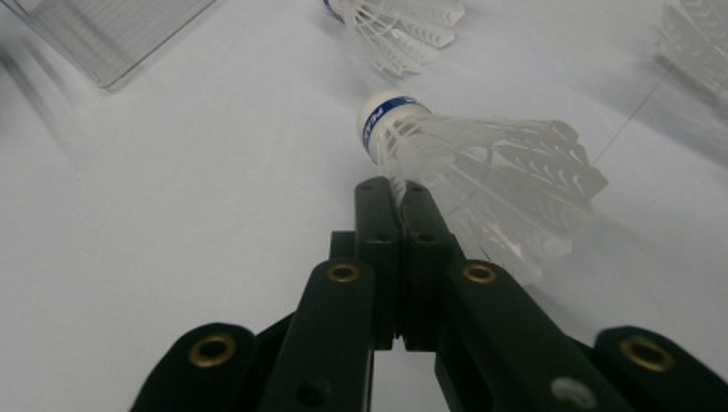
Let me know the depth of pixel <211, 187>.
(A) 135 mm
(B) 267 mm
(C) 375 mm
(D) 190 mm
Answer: D
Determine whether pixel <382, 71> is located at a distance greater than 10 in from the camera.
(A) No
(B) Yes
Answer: A
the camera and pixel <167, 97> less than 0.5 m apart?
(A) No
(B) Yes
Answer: B
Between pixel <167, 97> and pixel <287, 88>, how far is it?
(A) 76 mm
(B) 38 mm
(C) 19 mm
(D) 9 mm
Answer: A
